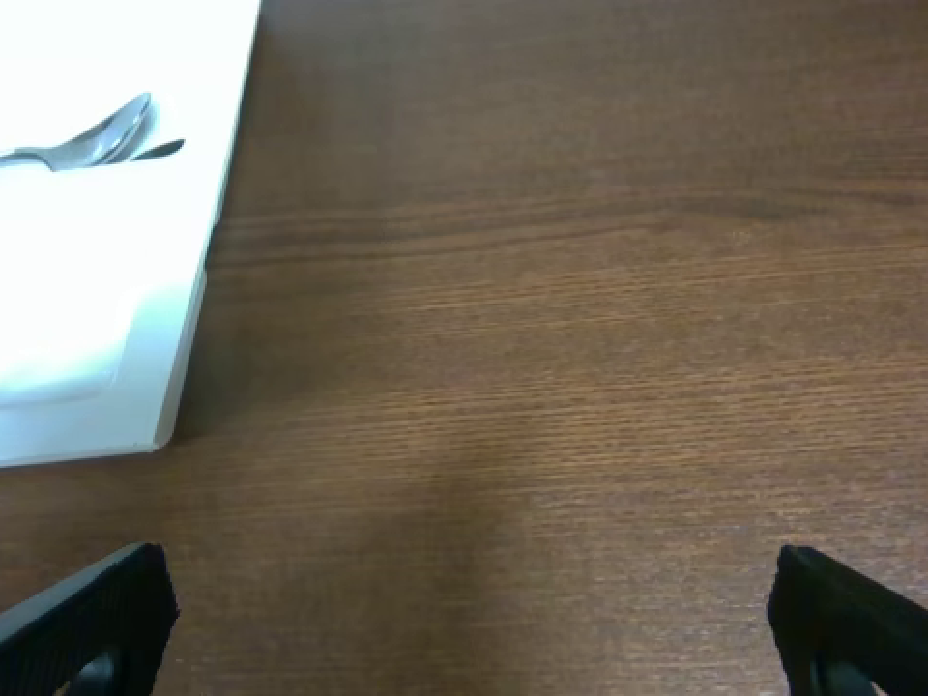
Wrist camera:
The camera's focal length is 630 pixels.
Check the wrist cam and decide if the hand goes up or down to aim at the metal spoon at pixel [89, 147].
Up
Would you say the metal spoon at pixel [89, 147] is left or right of the gripper?
Left
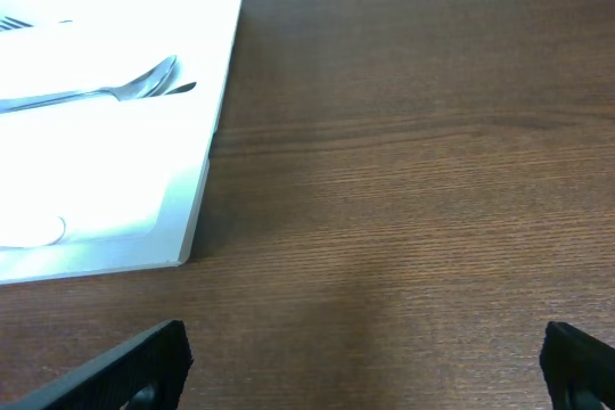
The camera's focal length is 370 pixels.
Check the wrist cam and decide if the hand goes up or down to aim at the metal spoon at pixel [140, 89].
Up
Would you say the metal spoon at pixel [140, 89] is left or right of the gripper?
Left
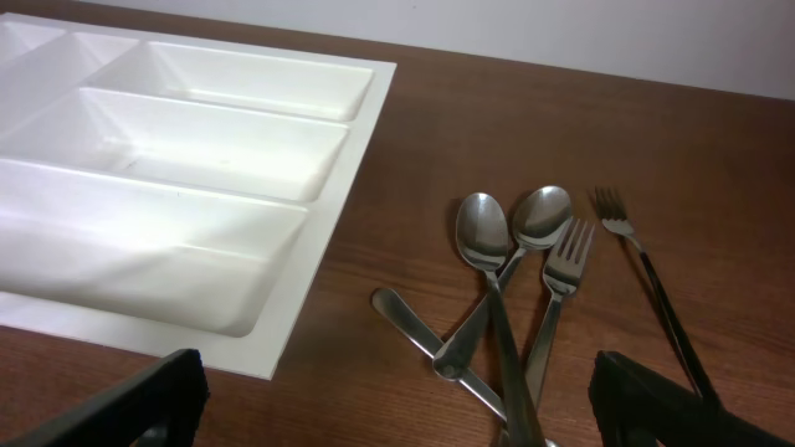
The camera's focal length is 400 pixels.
Would you say the metal spoon at pixel [481, 227] is left or right of the gripper?
Right
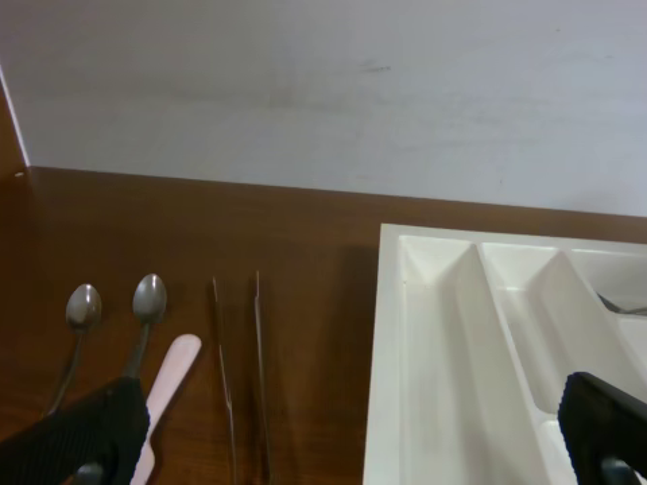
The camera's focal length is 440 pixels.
Would you say the metal spoon at pixel [84, 302] is left or right of the gripper?
Left
